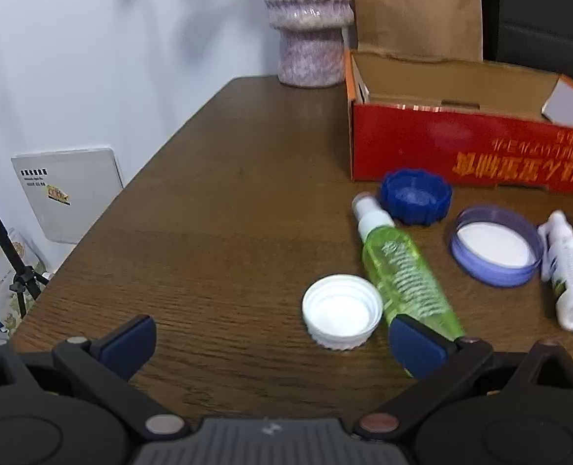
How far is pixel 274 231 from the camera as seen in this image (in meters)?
0.261

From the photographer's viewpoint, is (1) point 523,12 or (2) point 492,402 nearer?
(2) point 492,402

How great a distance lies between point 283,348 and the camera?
0.184 m

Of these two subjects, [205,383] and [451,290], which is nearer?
[205,383]

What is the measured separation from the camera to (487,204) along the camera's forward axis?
0.269 meters

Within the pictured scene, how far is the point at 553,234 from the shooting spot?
8.17 inches

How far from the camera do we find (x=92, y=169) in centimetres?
84.1

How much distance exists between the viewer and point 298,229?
261mm

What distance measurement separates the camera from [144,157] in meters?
0.805

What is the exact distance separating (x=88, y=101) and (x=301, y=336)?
0.801 metres

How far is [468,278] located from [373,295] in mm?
74

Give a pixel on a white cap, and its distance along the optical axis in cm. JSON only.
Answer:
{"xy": [342, 310], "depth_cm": 18.1}

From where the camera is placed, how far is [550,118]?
0.408 meters

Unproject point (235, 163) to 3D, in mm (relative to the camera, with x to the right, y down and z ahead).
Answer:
(-49, -66, 347)

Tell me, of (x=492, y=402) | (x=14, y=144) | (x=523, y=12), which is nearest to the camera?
(x=492, y=402)

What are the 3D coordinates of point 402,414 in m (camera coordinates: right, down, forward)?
(0.023, 0.036, 0.064)

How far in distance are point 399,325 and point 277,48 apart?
60.2 cm

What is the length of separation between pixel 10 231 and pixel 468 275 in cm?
142.6
